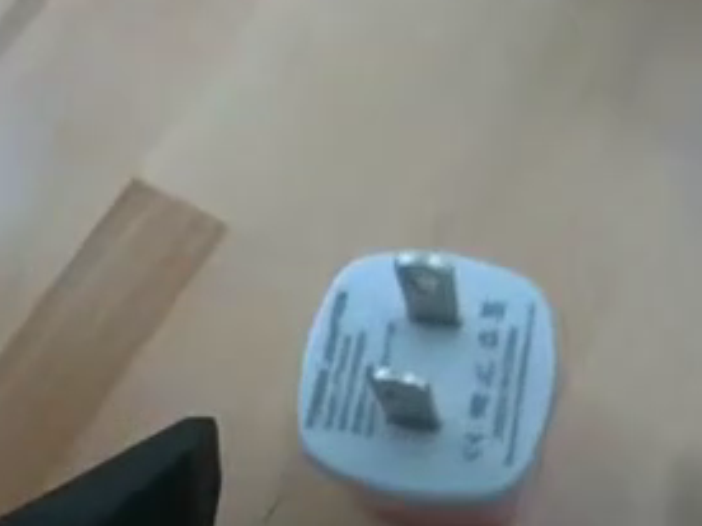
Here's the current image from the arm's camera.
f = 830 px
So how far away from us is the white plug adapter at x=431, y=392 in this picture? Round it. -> 9 cm
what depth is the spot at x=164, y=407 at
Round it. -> 14 cm
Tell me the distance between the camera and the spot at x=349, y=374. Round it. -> 10 cm
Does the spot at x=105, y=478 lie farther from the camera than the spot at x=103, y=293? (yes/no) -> no
